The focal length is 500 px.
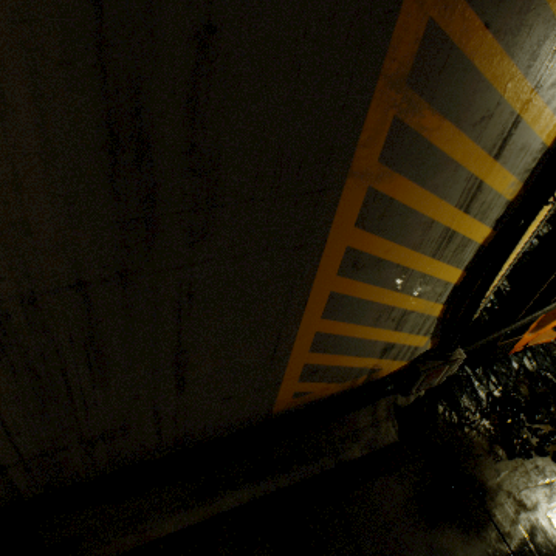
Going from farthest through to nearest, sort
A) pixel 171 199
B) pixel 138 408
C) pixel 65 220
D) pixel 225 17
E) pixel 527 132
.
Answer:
pixel 138 408 > pixel 527 132 > pixel 171 199 > pixel 65 220 > pixel 225 17

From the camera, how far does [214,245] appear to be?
8.81ft

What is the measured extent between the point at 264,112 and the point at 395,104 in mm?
720

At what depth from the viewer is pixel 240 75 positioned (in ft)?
6.44

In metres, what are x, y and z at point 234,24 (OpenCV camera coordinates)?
(-0.16, -0.96, 1.79)

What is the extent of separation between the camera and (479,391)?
6262 mm

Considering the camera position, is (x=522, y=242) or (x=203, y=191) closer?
(x=203, y=191)

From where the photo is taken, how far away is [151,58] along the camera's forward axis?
1.77 m

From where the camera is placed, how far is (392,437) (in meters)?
5.85

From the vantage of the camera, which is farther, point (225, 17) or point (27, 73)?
point (225, 17)

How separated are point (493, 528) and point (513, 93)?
4627 mm

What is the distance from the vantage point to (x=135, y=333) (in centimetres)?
301

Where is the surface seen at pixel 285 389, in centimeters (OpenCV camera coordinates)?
(7, 97, 450)

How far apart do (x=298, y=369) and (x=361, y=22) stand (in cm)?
295

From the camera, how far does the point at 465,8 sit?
214 cm

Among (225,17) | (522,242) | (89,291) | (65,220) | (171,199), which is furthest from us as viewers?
(522,242)

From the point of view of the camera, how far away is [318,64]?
6.77ft

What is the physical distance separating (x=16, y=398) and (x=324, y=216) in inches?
83.3

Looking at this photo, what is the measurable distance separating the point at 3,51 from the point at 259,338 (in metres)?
2.48

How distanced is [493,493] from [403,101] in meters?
4.88

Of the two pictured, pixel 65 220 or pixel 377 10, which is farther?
pixel 65 220

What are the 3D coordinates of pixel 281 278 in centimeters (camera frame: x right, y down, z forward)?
(2, -1, 317)

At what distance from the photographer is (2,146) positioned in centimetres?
182
